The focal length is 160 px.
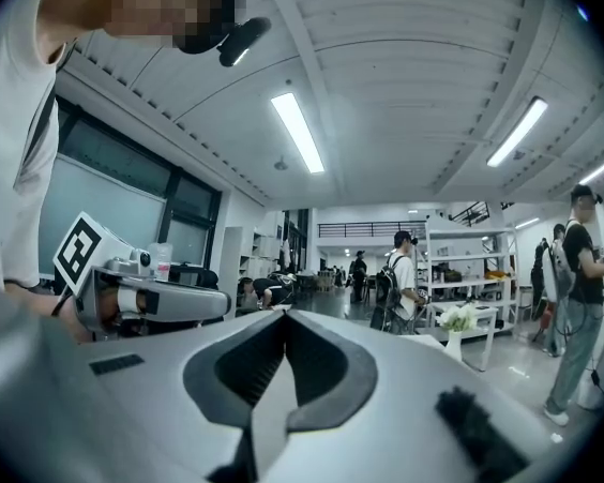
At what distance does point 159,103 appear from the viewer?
1.08m

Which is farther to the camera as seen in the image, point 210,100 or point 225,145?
point 225,145

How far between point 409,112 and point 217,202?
3232mm

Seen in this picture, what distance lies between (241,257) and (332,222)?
10.255 feet

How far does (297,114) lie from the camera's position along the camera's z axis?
3.866ft

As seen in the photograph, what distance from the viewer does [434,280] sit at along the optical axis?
2386 mm

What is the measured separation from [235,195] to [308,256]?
102.66 inches

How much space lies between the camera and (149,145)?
1.42 m

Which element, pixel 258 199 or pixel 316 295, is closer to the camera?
pixel 258 199

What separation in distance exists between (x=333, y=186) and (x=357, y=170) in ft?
2.13

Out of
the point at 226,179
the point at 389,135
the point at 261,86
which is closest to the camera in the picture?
the point at 261,86

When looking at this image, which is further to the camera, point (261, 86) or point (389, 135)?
point (389, 135)

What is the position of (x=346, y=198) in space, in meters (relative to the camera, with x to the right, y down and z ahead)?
(0.942, -0.891, 3.282)

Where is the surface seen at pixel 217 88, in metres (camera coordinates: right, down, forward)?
(-0.823, -1.544, 1.100)

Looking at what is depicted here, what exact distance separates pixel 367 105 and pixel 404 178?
177.7cm

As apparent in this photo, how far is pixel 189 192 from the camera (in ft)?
7.44

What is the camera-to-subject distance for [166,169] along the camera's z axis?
1.87m

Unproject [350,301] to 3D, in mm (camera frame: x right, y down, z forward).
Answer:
(1410, 1728, 4485)

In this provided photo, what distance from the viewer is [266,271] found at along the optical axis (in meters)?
2.87

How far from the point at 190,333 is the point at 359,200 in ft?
11.46

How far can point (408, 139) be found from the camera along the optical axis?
1.73 meters

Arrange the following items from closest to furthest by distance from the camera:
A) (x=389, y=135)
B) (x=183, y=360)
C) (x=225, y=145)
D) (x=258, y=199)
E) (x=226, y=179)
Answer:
(x=183, y=360)
(x=389, y=135)
(x=225, y=145)
(x=226, y=179)
(x=258, y=199)

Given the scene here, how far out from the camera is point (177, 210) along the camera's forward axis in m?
2.02
